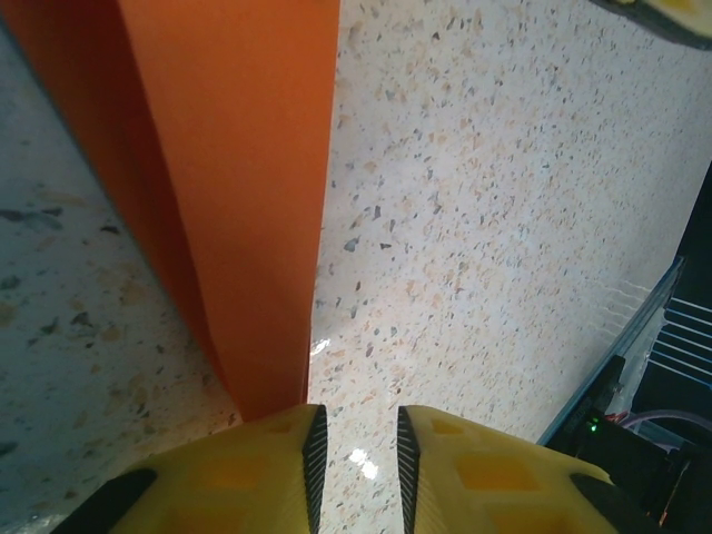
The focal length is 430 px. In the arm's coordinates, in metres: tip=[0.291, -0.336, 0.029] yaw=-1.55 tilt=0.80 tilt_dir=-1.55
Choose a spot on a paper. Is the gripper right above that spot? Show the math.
Paper: pixel (246, 167)
Going straight down, the gripper lands at: (307, 383)
Error right in the picture: about -0.011 m
Error up in the picture: about 0.055 m
Picture right, in the arm's axes = (cos(yaw), sin(yaw)) = (cos(-1.55), sin(-1.55)) = (0.021, -1.000)
Picture up, in the arm's axes = (-sin(yaw), cos(yaw)) = (1.000, 0.021)
Move = error right * picture right + error up * picture up = -0.011 * (0.021, -1.000) + 0.055 * (1.000, 0.021) = (0.055, 0.012) m
Goal = tip + move = (0.291, -0.336) + (0.055, 0.012) = (0.346, -0.324) m
Length of the move = sqrt(0.055^2 + 0.012^2) = 0.056 m
Lined up (within 0.02 m)? 0.056 >= 0.02, so no
